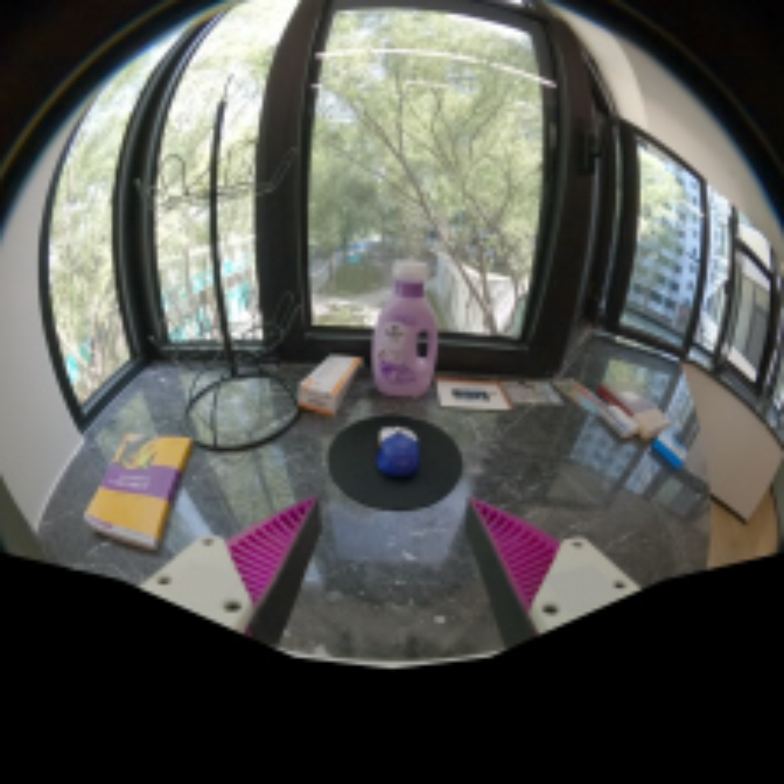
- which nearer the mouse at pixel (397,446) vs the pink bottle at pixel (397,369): mouse
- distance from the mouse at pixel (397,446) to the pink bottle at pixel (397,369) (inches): 8.1
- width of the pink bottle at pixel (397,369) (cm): 11.5
